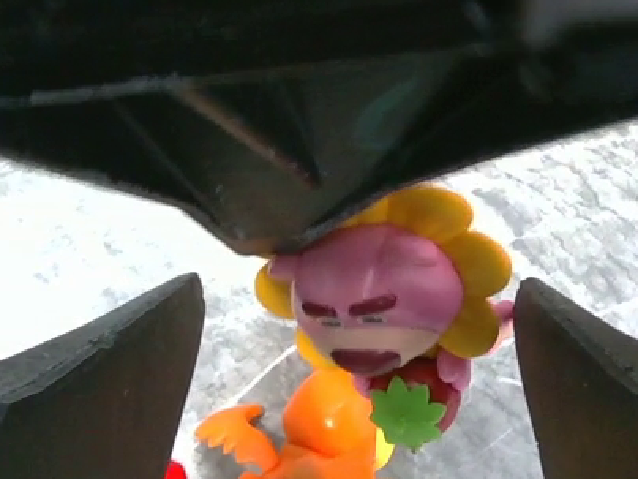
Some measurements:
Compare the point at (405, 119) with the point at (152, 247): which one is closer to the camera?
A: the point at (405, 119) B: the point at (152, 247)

A

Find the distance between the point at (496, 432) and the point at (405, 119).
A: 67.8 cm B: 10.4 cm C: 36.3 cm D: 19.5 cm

D

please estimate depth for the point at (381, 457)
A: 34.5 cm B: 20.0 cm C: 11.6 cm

B

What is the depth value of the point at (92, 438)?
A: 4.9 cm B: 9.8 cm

B

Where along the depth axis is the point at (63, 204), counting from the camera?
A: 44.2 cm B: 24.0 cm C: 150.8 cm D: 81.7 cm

B

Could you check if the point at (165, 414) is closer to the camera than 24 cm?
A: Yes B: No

A

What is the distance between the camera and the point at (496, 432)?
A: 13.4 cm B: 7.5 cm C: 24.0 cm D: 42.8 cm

C

